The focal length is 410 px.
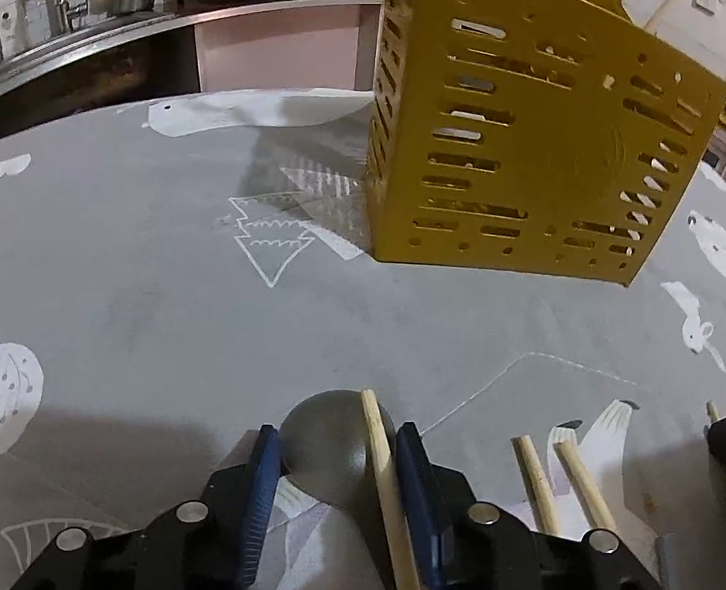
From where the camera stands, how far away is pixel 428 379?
14.3 centimetres

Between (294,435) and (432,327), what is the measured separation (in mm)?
71

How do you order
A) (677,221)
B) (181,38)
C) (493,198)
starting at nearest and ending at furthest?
(493,198) < (677,221) < (181,38)

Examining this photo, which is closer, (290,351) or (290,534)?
(290,534)

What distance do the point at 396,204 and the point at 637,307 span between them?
142mm

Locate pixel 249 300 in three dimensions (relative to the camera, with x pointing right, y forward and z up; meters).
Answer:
(-0.044, 0.157, -0.002)

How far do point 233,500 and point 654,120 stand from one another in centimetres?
19.9

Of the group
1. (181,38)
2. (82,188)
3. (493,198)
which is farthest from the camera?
(181,38)

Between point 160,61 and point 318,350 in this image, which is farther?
point 160,61

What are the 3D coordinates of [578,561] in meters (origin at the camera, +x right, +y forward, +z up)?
(0.044, 0.060, -0.051)

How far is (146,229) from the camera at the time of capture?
0.588 ft

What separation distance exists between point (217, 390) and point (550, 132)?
0.508 feet

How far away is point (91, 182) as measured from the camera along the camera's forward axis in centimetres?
20.4

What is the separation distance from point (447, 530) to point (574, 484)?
0.08 m

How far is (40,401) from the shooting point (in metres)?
0.11

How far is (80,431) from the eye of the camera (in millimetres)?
111

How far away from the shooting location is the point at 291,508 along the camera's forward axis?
0.353 feet

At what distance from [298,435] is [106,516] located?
6.9 cm

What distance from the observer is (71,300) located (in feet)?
0.48

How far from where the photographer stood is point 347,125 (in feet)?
0.86

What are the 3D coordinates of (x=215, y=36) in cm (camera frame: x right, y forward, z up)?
(-33.1, 78.8, 62.4)

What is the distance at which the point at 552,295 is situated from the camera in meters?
0.18

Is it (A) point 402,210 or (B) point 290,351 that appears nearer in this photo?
(B) point 290,351
